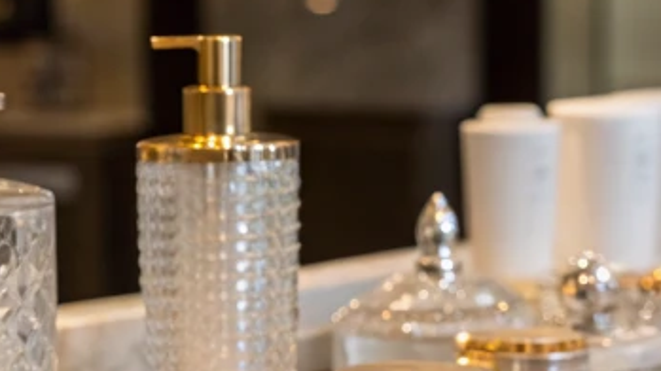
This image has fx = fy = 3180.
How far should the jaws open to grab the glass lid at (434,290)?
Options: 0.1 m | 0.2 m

0.1 m

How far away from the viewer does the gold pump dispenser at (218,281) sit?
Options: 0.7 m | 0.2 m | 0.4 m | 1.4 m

1.4 m

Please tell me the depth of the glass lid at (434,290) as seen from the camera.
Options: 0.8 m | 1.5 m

1.5 m

